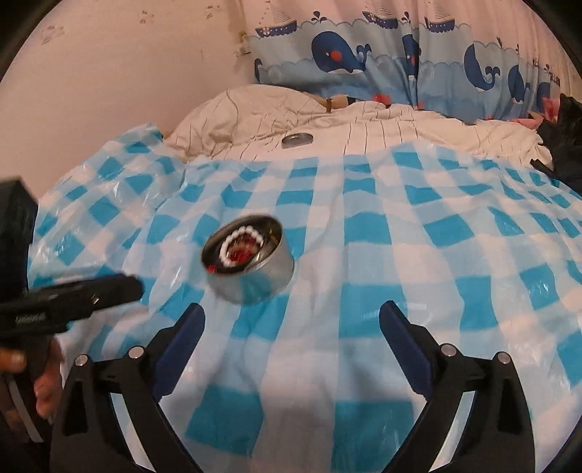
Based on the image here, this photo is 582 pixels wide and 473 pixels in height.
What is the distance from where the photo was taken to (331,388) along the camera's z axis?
0.442ft

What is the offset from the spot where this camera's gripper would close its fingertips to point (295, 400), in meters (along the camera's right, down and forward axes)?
(0.001, 0.075, 0.003)

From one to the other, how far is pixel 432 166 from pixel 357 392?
430mm

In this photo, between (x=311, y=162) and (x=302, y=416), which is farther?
(x=311, y=162)

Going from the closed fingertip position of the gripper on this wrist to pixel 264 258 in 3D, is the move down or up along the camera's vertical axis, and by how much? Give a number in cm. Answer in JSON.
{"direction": "up", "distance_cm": 2.3}

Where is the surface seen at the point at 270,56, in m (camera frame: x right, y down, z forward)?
(-0.101, -0.881, 0.776)

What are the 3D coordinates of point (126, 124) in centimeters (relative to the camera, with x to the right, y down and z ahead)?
(-67.7, -49.2, 63.0)

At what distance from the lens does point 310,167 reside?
46.7cm

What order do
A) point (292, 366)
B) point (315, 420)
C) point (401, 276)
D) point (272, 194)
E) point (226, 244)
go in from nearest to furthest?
point (315, 420)
point (292, 366)
point (401, 276)
point (226, 244)
point (272, 194)

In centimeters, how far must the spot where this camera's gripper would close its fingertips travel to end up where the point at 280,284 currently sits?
10.0

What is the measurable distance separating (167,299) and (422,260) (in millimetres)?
296

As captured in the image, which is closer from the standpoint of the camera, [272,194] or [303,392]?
[303,392]

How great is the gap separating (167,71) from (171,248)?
3.453 feet

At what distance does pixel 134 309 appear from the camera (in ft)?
0.751

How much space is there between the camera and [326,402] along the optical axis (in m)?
0.126

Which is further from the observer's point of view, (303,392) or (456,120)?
(456,120)

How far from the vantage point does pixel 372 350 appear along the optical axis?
0.512 feet

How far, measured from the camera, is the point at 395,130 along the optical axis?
0.581m

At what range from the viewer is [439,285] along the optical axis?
174 millimetres

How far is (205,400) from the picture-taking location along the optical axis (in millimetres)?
139

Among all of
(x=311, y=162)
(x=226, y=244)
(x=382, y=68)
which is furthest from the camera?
(x=382, y=68)

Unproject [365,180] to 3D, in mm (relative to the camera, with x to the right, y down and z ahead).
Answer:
(121, -105, 345)

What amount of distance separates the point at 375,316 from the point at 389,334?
86 millimetres

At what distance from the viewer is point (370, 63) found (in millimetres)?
687

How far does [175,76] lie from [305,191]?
3.443 feet

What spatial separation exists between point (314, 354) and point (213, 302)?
0.132 m

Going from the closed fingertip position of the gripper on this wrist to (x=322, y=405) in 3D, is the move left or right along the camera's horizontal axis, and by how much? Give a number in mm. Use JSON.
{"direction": "right", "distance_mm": 20}
